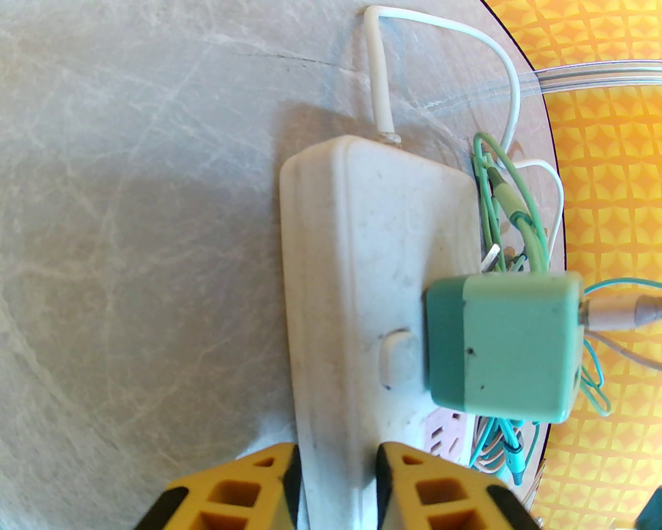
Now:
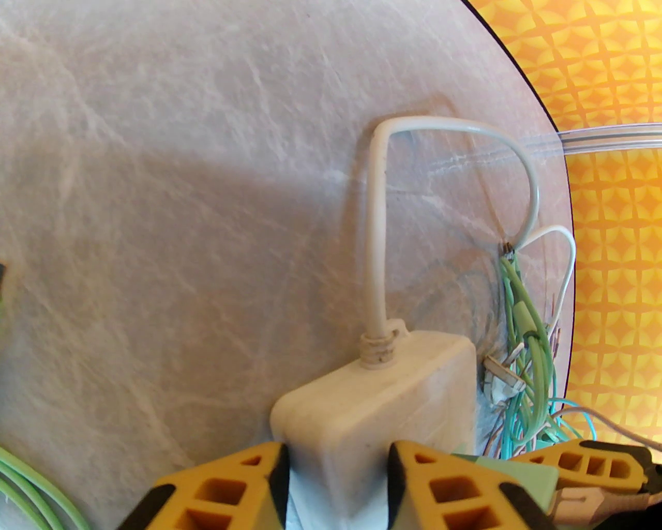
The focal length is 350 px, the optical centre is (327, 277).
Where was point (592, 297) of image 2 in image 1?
[583, 237]
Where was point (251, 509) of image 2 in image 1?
on the gripper
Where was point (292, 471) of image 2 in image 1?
on the gripper
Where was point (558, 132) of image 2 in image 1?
[534, 71]
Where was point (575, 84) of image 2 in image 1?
[545, 16]
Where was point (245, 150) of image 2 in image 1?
[121, 25]
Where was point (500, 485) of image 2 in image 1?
on the gripper
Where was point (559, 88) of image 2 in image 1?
[529, 21]
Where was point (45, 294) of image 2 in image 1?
out of view
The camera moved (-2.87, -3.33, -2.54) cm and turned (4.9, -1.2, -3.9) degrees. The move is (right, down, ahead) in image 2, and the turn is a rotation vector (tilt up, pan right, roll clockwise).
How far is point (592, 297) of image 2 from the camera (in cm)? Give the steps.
Same point in image 1: (583, 237)
Lens distortion: too large to triangulate
Depth ≈ 47.9 cm
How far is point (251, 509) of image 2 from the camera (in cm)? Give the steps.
Same point in image 1: it moves with the camera, so can't triangulate
Depth ≈ 5.6 cm
